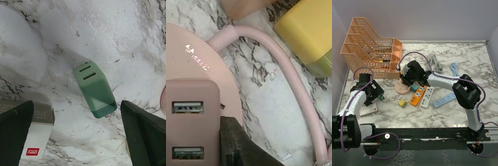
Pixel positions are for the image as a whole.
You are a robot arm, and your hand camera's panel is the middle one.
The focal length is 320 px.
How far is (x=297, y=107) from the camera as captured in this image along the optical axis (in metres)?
0.207

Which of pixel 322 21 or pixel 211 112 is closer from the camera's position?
pixel 211 112

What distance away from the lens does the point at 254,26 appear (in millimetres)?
203

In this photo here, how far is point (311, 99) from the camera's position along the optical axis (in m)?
0.209

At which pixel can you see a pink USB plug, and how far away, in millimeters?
(187,125), 120 millimeters

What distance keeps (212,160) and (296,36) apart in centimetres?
9.2

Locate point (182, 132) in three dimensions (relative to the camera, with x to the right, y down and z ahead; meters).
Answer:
(-0.026, 0.019, 0.120)

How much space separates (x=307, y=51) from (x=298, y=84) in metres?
0.029

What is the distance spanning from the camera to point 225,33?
190 millimetres

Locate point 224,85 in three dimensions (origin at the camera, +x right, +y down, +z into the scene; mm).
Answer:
(-14, 2, 168)

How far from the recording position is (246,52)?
0.663ft

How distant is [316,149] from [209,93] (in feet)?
0.344

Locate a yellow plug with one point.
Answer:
[328,27]

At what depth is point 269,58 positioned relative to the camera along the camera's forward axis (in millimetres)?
204

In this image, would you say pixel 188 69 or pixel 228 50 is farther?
pixel 228 50

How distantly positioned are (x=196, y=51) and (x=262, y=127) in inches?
2.71

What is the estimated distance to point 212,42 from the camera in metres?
0.190

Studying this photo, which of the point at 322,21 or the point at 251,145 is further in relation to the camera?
the point at 322,21

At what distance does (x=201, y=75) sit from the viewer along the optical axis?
16.5 centimetres
